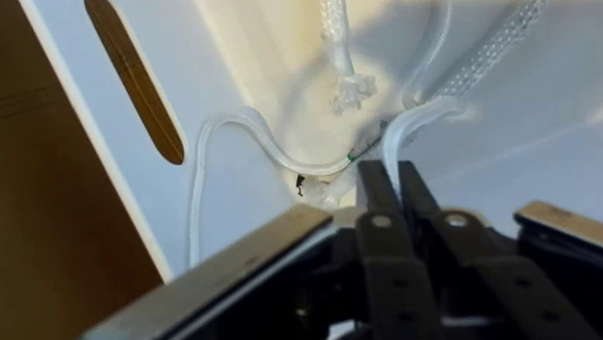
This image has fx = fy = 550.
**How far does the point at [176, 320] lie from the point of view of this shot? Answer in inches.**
3.7 in.

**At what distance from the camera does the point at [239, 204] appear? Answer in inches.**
12.3 in.

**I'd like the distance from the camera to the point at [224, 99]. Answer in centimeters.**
35.1 cm.

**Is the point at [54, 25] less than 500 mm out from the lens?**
Yes.

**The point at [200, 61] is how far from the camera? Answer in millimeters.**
345 mm.

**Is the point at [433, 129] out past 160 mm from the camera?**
Yes.

